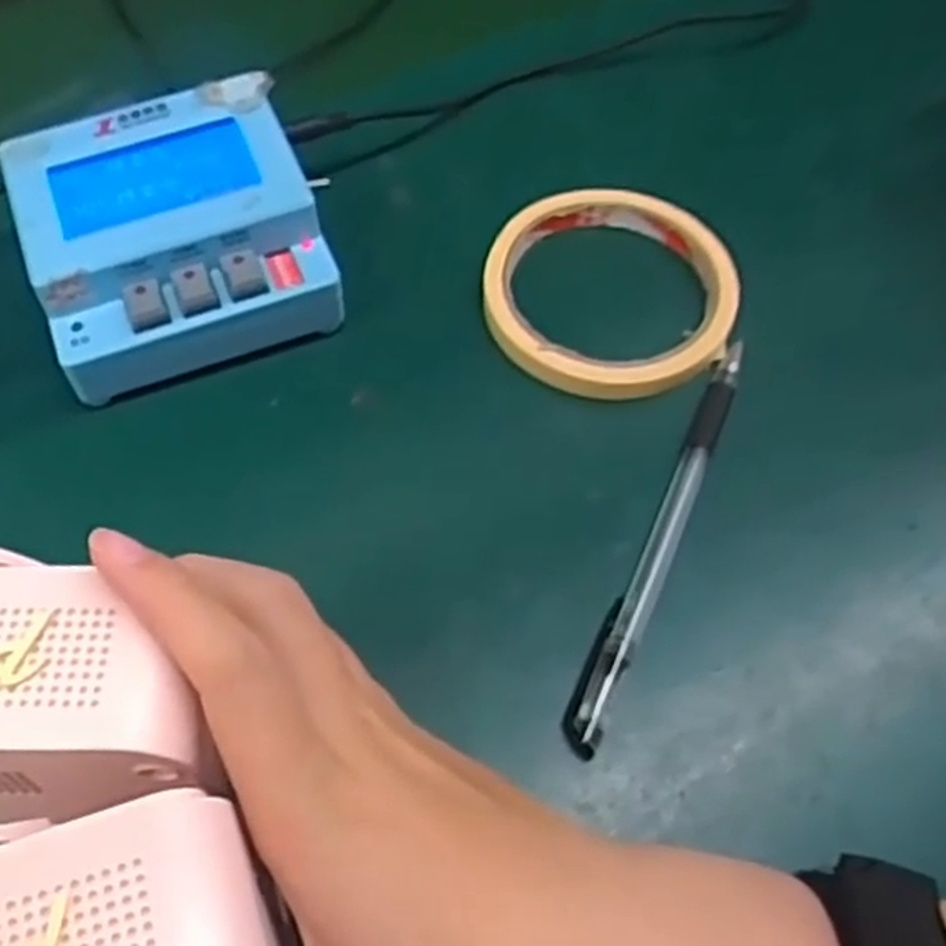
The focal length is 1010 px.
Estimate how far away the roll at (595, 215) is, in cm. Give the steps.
Edge pixels: (482, 294), (740, 294)
True span across the view ≈ 9.6 cm
Span in pixels = 740 - 482 = 258 px
Distance from the camera = focal length × true span / span in pixels = 1010 × 9.6 / 258 = 37.6 cm
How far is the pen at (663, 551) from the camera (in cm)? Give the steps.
Edge pixels: (740, 342), (573, 749)
True span across the view ≈ 14.3 cm
Span in pixels = √((740 - 573)² + (749 - 342)²) = 440 px
Distance from the camera = focal length × true span / span in pixels = 1010 × 14.3 / 440 = 32.8 cm
